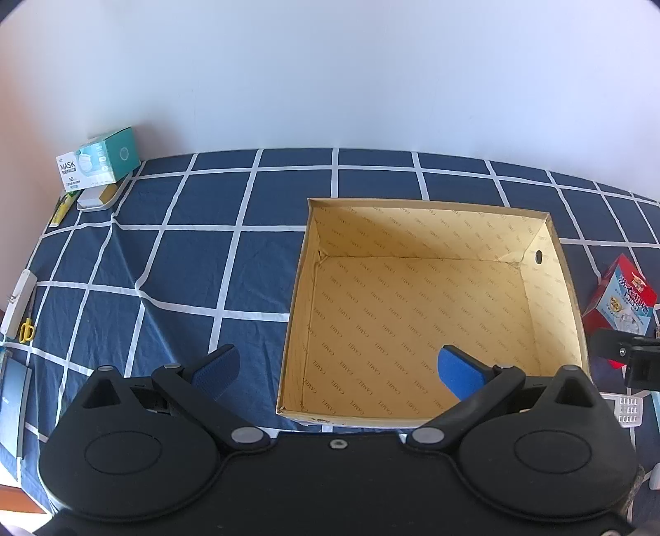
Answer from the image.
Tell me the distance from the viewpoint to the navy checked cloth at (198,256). 0.448 meters
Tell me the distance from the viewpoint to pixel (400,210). 0.353 meters
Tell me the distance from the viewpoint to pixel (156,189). 0.540 meters
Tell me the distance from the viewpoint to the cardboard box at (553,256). 0.313 meters
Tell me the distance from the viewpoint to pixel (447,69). 0.410 meters
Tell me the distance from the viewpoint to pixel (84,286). 0.421 meters
